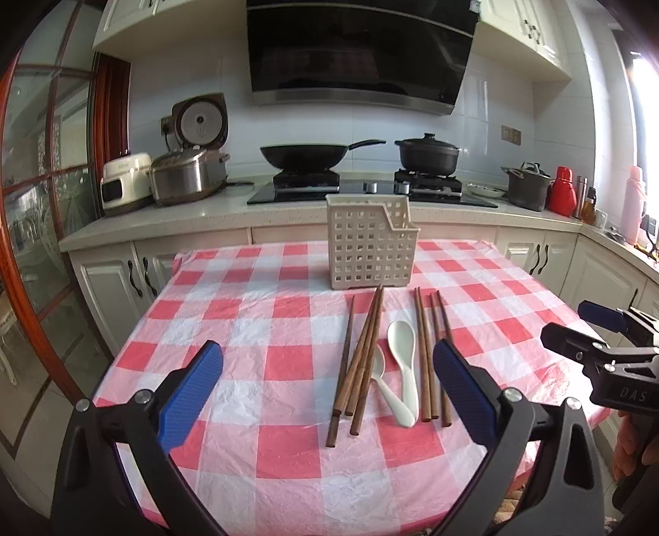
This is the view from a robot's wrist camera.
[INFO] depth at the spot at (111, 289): 25.5 in
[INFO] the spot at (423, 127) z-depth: 41.6 in
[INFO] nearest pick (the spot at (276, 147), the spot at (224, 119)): the spot at (276, 147)
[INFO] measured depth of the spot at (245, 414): 8.6 in
